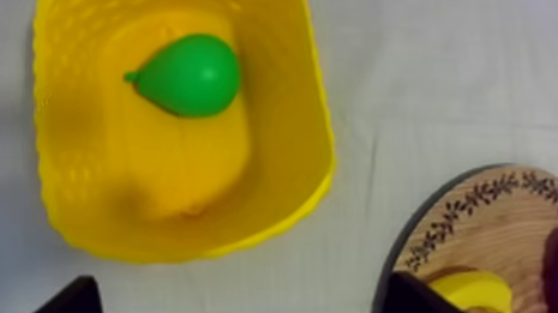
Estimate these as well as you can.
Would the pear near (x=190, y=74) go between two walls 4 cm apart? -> No.
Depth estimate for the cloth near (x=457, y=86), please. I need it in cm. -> About 43.5 cm.
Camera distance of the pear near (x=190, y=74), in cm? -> About 33.8 cm.
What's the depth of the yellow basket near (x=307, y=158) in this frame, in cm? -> About 31.9 cm.
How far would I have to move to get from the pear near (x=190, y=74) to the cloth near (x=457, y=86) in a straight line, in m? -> About 0.285 m.
